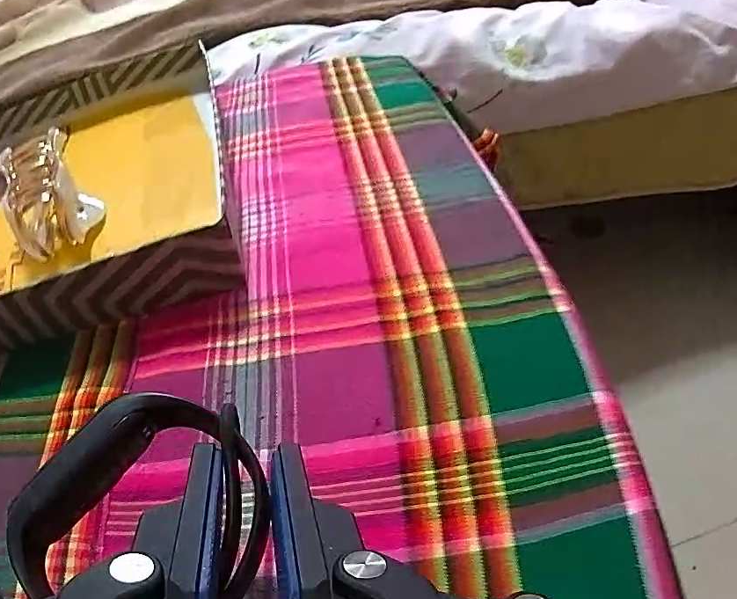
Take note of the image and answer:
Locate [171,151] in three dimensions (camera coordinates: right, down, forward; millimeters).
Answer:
(-114, -90, 299)

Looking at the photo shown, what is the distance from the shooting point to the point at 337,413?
0.570 feet

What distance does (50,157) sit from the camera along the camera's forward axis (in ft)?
0.727

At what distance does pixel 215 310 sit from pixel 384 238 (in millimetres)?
77

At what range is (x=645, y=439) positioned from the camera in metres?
0.678

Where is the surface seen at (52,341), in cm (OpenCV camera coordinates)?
(-13.6, 1.8, 20.5)

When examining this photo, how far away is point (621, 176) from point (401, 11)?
0.342 meters

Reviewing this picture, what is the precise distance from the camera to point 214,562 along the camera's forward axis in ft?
0.248

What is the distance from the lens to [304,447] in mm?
166

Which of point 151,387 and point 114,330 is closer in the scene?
point 151,387

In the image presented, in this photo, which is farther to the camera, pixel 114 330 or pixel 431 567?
pixel 114 330

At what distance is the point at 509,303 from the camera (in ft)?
0.656

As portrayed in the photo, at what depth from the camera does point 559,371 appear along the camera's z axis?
17.7 cm

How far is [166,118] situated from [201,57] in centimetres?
5.7

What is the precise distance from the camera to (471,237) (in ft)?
0.739

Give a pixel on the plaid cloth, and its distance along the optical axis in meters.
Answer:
(421, 369), 0.183 meters

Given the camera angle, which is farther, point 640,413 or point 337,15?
point 640,413

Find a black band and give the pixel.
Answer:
(78, 457)

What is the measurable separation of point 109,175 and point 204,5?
0.541 metres
